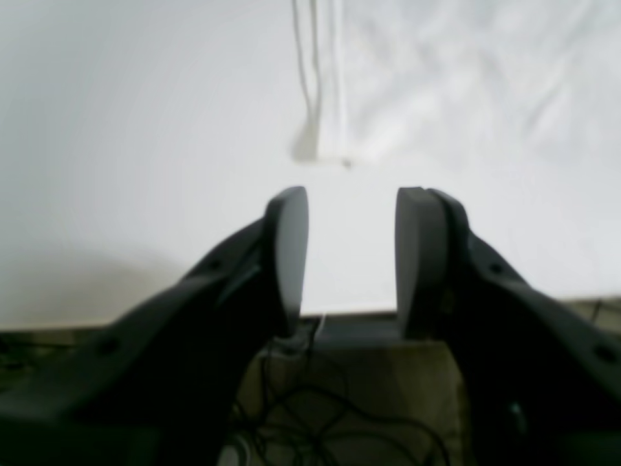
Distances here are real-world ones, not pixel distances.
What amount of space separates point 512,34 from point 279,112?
0.550ft

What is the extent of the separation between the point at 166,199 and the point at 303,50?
0.473ft

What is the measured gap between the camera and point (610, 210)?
192 mm

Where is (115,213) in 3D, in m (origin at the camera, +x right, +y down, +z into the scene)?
(-0.138, -0.014, 0.272)

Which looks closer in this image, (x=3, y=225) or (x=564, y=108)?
(x=564, y=108)

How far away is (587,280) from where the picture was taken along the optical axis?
0.623ft

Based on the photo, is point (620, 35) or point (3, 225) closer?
point (620, 35)

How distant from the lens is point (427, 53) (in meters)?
0.23

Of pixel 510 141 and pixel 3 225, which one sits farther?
pixel 3 225

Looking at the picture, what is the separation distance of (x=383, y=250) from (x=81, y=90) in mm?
264

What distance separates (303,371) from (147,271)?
0.82 meters

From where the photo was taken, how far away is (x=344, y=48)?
0.25 meters

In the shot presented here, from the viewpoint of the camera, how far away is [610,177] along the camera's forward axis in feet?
0.64

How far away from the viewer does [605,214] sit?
193 millimetres

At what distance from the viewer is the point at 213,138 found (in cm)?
26.3

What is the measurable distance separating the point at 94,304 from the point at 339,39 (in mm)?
253

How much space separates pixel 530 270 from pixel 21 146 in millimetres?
378

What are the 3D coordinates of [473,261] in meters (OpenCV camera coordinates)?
(0.038, 0.007, 0.077)

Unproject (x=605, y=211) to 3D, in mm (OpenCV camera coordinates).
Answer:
(181, -13, 193)

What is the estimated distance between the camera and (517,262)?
0.20 meters

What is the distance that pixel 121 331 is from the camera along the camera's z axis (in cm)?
6.7
